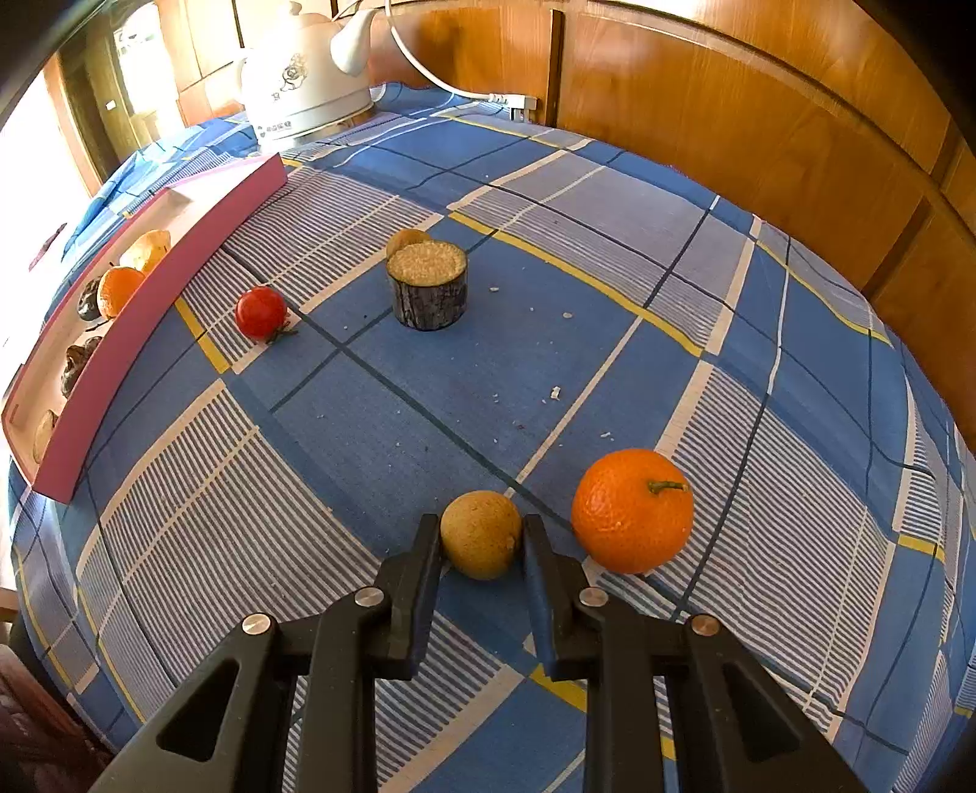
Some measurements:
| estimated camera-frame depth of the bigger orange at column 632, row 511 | 9 cm |
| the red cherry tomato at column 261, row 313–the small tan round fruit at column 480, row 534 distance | 13 cm |
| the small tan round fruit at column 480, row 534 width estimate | 2 cm |
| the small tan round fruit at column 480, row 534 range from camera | 10 cm |
